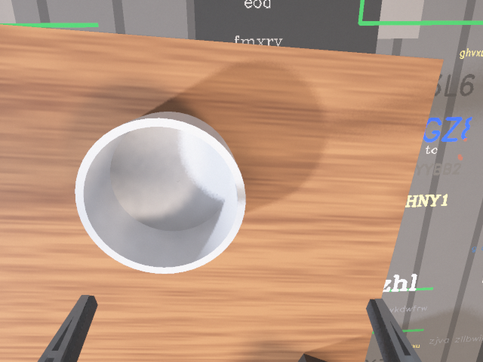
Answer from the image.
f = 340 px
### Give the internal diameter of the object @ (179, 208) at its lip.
0.076 meters

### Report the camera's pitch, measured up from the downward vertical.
20°

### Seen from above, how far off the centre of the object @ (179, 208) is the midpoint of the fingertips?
0.040 meters

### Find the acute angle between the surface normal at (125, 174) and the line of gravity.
0°

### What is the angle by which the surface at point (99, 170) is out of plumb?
4°

